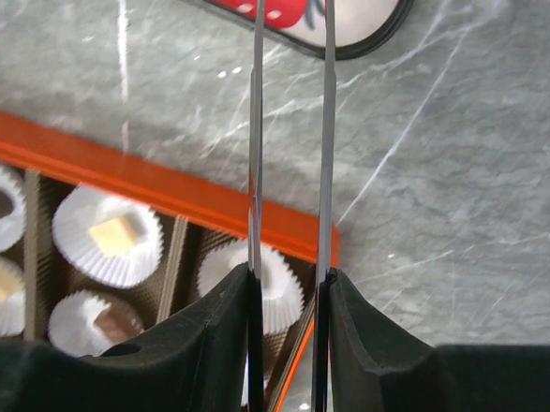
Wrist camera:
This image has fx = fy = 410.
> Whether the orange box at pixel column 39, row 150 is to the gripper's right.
no
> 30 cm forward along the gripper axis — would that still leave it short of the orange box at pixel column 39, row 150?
no
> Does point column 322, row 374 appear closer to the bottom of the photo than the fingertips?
yes
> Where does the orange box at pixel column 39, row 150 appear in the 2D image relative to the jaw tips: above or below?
above
